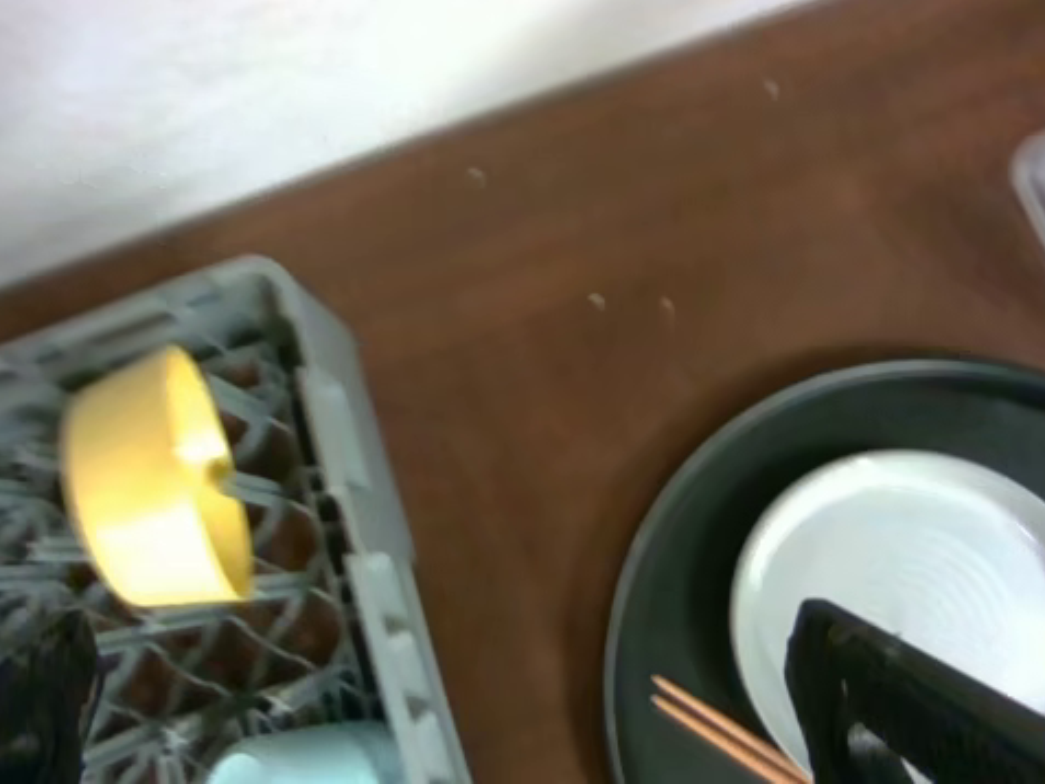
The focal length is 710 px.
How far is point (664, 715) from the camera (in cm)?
39.0
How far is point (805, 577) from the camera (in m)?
0.396
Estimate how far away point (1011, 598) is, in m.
0.378
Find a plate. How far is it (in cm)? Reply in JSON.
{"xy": [908, 535], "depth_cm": 39.3}
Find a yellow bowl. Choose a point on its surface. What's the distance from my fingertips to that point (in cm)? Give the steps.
Where the fingertips would meet: pixel (442, 643), depth ≈ 9.5 cm
Yellow bowl: pixel (147, 454), depth ≈ 30.8 cm
Ahead = object depth - fingertip depth = 30.8 - 9.5 = 21.3 cm
Right of the fingertips ≈ -13.0 cm
Down from the fingertips ≈ -0.6 cm
Total distance = √(ahead² + right² + down²) = √(21.3² + (-13.0)² + (-0.6)²) = 25.0 cm
